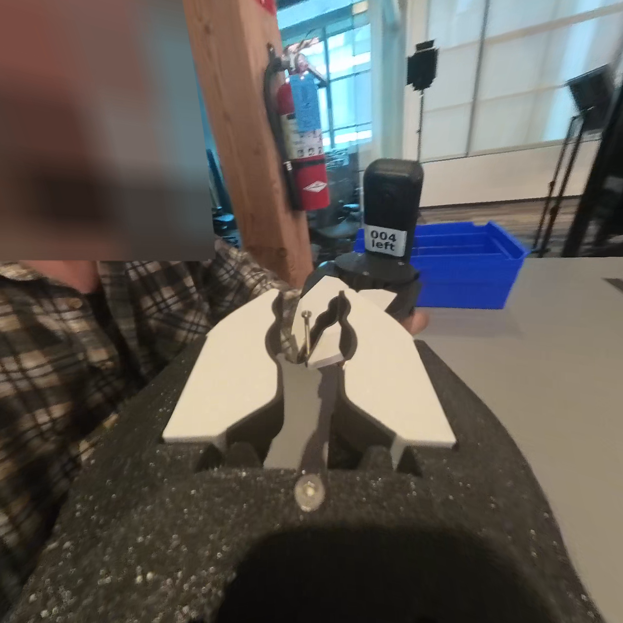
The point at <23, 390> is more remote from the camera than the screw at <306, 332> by 9.5 centimetres.
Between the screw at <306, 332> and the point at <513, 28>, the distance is 536.2 centimetres.
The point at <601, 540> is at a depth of 18.6 centimetres.
